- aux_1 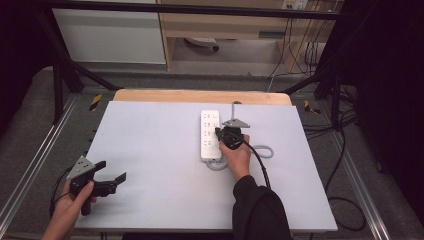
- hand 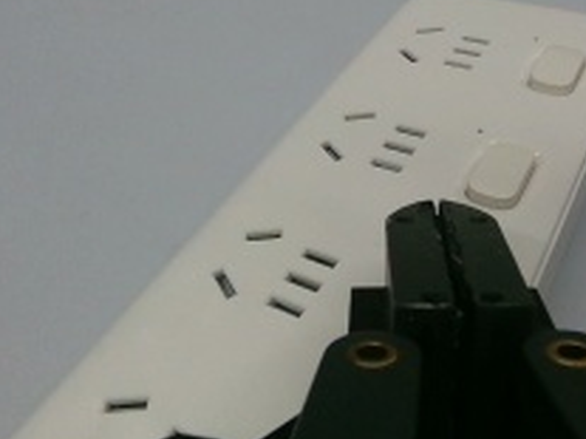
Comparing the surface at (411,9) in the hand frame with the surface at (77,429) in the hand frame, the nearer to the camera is the surface at (77,429) in the hand frame.
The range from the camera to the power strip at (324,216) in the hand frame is 5 in.
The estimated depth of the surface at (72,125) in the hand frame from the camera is 9 in.
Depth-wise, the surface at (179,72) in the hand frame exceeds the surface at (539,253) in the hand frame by 5 in.
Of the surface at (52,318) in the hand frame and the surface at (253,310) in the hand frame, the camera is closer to the surface at (253,310) in the hand frame.
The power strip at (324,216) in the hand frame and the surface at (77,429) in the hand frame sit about 2 in from each other.
